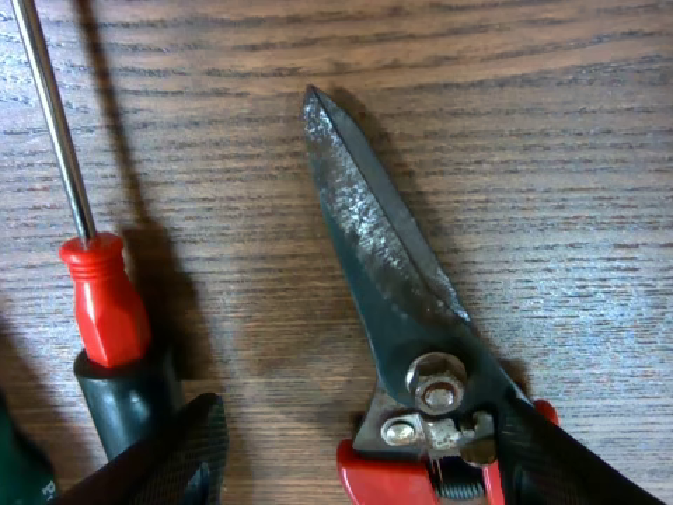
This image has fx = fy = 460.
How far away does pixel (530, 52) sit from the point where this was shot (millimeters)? Somewhere near 74 millimeters.
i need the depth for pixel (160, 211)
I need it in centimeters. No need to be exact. It's 9 centimeters away.
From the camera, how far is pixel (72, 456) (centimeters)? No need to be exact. Pixel (72, 456) sits about 12 centimeters away.
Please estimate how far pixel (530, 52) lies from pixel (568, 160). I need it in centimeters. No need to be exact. It comes to 2 centimeters.
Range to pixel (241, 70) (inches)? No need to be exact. I'd estimate 3 inches.
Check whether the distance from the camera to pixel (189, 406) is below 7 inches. yes
